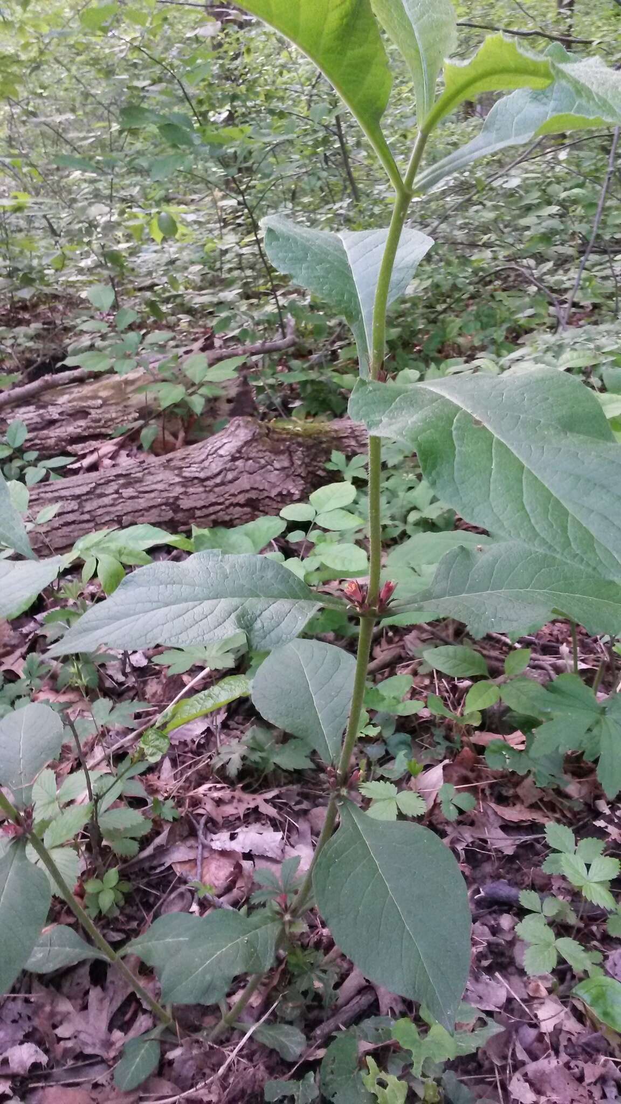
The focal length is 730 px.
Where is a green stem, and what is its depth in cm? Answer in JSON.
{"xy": [374, 568], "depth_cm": 44.0}
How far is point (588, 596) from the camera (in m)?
0.42
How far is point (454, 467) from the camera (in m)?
0.30
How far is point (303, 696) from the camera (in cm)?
56.5
